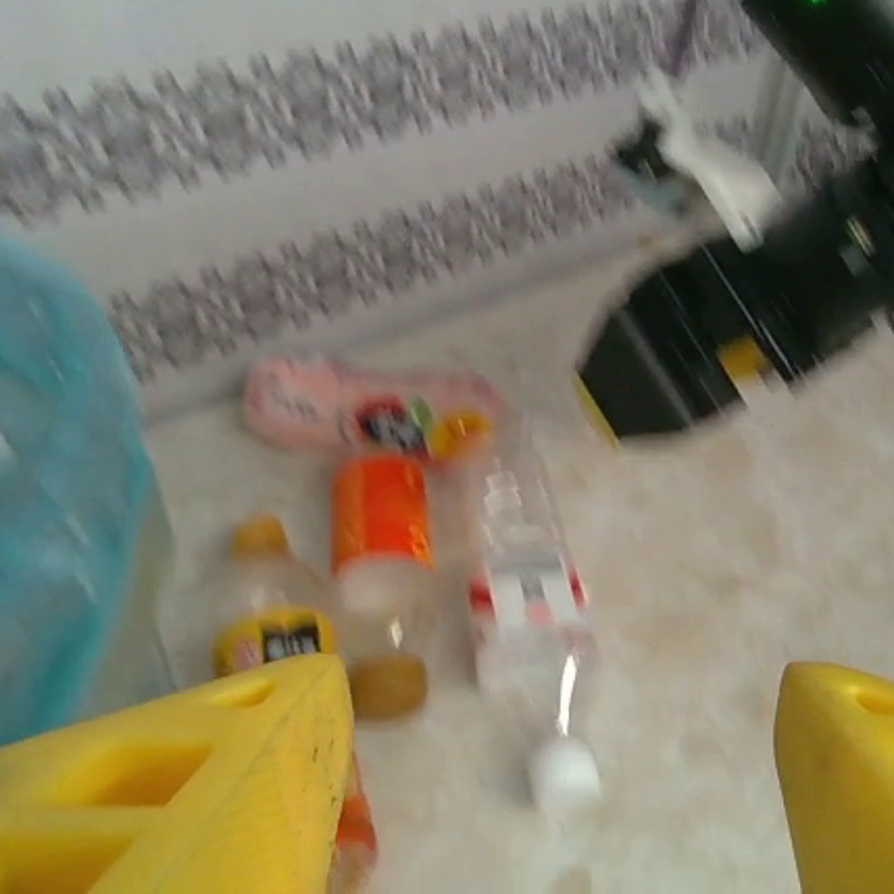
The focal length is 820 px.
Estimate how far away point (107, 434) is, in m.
0.186
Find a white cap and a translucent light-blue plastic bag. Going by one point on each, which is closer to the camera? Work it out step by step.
White cap: at (563, 770), depth ≈ 39.0 cm
Translucent light-blue plastic bag: at (9, 336), depth ≈ 23.3 cm
Compare the depths: 23.3 < 39.0
Closer to the camera: translucent light-blue plastic bag
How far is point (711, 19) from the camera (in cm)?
75.9
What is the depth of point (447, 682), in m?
0.454
